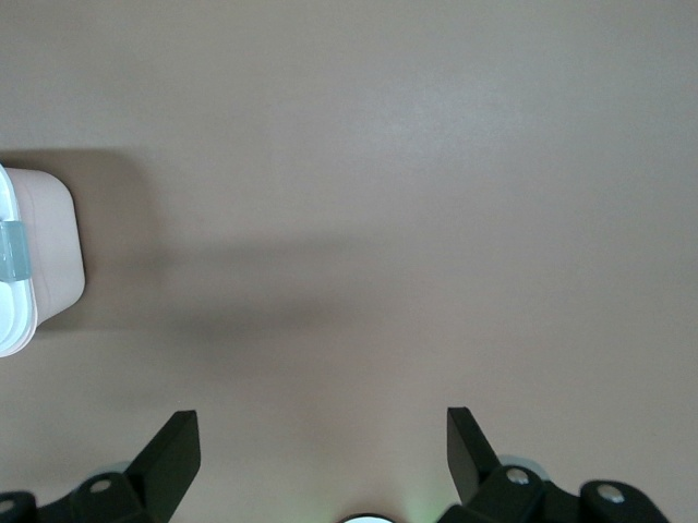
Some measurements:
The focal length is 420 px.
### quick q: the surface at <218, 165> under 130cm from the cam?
Yes

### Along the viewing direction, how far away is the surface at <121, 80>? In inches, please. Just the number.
21.8

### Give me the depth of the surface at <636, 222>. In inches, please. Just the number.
22.3

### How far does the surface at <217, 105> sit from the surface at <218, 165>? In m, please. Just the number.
0.078

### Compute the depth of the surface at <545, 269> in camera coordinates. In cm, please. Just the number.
58.5

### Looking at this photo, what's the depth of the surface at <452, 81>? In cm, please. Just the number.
53.8

